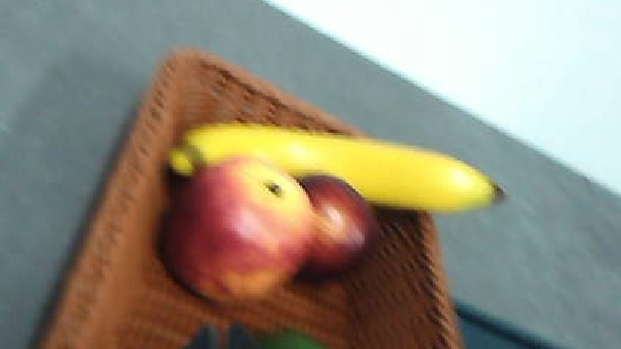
Someone told to hand over the left one of the red-yellow apple at x=238, y=224 and the banana at x=394, y=175, as seen in this photo, gives the red-yellow apple at x=238, y=224. Was that wrong?
Answer: no
If you scanned the image starting at its right edge, which would you reach last, the red-yellow apple at x=238, y=224 or the banana at x=394, y=175?
Answer: the red-yellow apple
